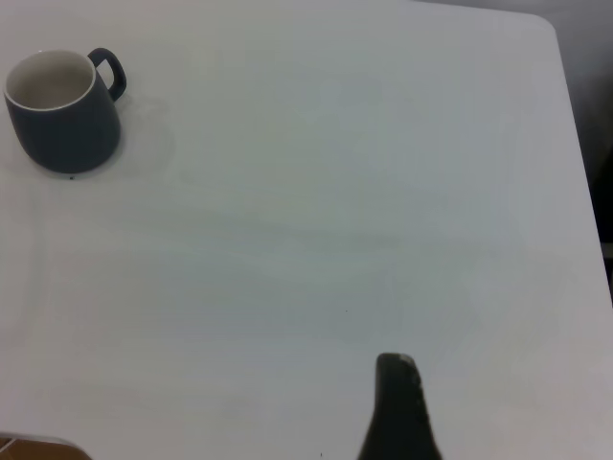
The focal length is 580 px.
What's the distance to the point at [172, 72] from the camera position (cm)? ~66.4 cm.
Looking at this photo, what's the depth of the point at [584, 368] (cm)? ~50.0 cm.
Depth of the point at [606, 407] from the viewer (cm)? ~48.3 cm.
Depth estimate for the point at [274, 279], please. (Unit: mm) ~533 mm.
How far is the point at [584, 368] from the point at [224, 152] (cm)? ~39.2 cm.
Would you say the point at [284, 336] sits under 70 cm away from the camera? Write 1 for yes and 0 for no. 1
